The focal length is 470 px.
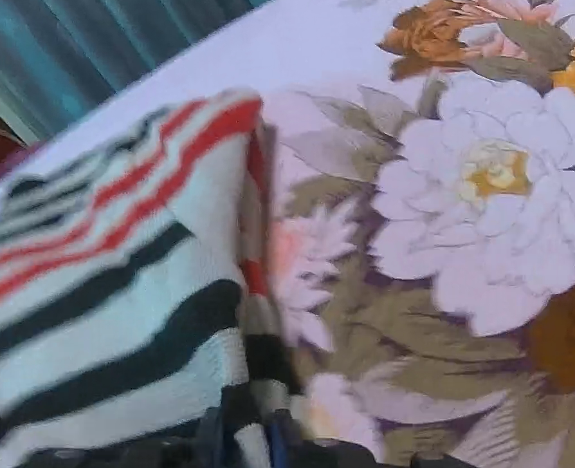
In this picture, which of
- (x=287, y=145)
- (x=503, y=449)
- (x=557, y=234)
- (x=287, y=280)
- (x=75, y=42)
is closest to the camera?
(x=503, y=449)

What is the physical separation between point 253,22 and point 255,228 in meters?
0.30

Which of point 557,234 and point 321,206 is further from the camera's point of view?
point 321,206

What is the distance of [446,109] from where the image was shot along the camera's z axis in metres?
0.23

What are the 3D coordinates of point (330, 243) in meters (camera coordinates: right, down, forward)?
(0.019, 0.004, 0.213)

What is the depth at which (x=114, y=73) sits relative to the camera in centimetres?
140.5

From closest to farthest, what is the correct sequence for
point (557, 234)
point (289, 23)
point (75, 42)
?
point (557, 234)
point (289, 23)
point (75, 42)

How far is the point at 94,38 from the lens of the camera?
1324mm

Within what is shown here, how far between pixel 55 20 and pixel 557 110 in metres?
1.48

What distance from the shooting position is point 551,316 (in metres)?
0.14

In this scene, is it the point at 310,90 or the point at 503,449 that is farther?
the point at 310,90

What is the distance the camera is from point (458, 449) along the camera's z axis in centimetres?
12.8

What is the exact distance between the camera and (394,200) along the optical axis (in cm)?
21.0

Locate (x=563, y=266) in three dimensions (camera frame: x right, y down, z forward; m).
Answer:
(0.098, 0.008, 0.150)

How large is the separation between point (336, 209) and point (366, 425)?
0.351 ft

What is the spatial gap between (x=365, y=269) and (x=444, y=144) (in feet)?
0.25

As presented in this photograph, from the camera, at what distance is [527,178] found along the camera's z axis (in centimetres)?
18.2

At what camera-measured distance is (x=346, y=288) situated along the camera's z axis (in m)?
0.19

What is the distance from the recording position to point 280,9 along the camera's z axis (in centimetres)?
43.6

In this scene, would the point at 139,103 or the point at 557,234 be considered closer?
the point at 557,234

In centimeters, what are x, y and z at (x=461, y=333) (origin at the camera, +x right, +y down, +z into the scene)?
(5.9, 3.2, 15.3)

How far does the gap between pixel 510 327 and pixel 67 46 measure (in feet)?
5.02

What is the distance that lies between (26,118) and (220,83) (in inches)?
54.70
